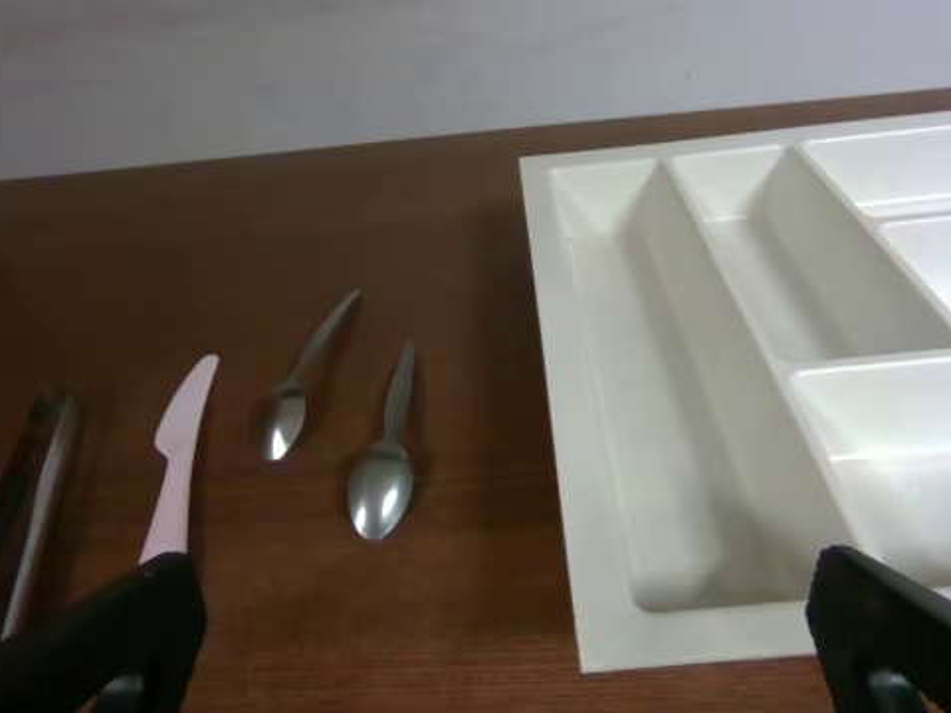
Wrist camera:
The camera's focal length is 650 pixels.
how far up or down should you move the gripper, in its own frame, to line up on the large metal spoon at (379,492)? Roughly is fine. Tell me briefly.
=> You'd move 0.10 m down.
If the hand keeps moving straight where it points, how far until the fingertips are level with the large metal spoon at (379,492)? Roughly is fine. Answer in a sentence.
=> Along the tool axis, the large metal spoon at (379,492) sits beyond the tool tip by 0.15 m.
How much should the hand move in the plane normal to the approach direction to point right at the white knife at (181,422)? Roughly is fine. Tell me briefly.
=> It's 0.17 m left and 0.10 m down.
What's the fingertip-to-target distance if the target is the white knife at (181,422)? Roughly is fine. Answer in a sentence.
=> The white knife at (181,422) is located 0.29 m from the end effector's fingertips.
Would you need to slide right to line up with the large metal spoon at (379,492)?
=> No.
